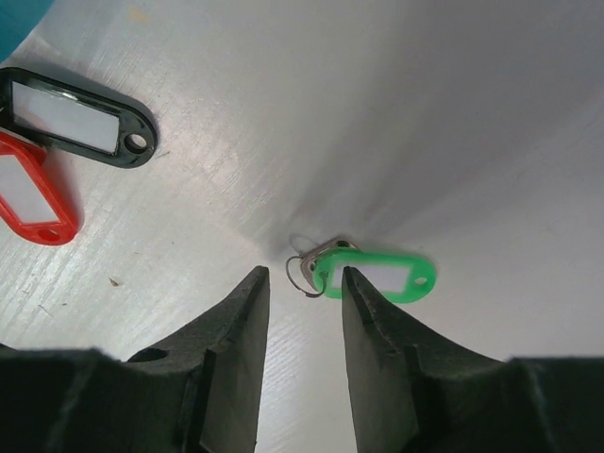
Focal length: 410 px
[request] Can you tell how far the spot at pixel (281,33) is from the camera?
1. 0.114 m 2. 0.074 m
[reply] 1. 0.114 m
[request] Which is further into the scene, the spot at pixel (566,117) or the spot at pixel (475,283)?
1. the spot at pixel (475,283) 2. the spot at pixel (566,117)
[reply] 1. the spot at pixel (475,283)
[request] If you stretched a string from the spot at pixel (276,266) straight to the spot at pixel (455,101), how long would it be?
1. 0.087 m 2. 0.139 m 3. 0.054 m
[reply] 1. 0.087 m
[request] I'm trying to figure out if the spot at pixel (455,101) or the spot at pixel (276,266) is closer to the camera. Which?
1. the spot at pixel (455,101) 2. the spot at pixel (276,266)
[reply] 1. the spot at pixel (455,101)
